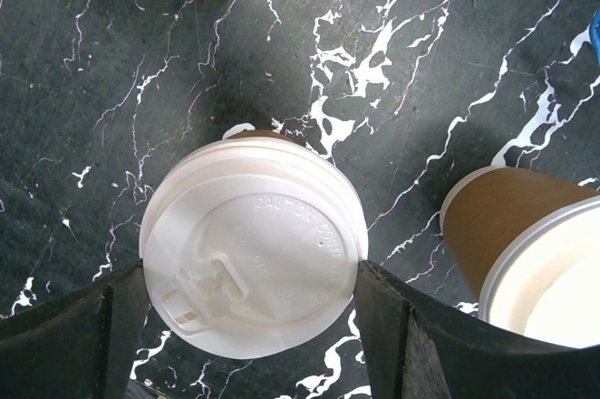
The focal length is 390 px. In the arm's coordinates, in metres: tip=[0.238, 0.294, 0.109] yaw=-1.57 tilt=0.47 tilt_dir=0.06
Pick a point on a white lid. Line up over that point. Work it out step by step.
White lid: at (252, 234)
Spot straight below the gripper: (250, 267)
Error right in the image ≈ 0.001 m
Error up in the image ≈ 0.019 m
Image right, in the arm's axes = (cos(yaw), sin(yaw)) = (cos(-1.57), sin(-1.57)) = (0.001, -1.000)
Image up, in the arm's axes = (-sin(yaw), cos(yaw)) = (1.000, 0.001)
Move = error right * image right + error up * image up = 0.001 * (0.001, -1.000) + 0.019 * (1.000, 0.001) = (0.019, -0.001) m
Goal = tip + move = (0.238, 0.294) + (0.019, -0.001) = (0.257, 0.293) m
Distance to move = sqrt(0.019^2 + (-0.001)^2) = 0.019 m
Lined up before moving (within 0.02 m)? 0.019 < 0.02, so yes
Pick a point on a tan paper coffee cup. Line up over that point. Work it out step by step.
Tan paper coffee cup: at (503, 198)
Spot straight below the gripper: (250, 267)
Error right in the image ≈ 0.120 m
Error up in the image ≈ 0.010 m
Image right, in the arm's axes = (cos(yaw), sin(yaw)) = (cos(-1.57), sin(-1.57)) = (0.001, -1.000)
Image up, in the arm's axes = (-sin(yaw), cos(yaw)) = (1.000, 0.001)
Move = error right * image right + error up * image up = 0.120 * (0.001, -1.000) + 0.010 * (1.000, 0.001) = (0.010, -0.120) m
Goal = tip + move = (0.238, 0.294) + (0.010, -0.120) = (0.248, 0.174) m
Distance to move = sqrt(0.010^2 + (-0.120)^2) = 0.120 m
Lined up before moving (within 0.02 m)? 0.120 >= 0.02, so no
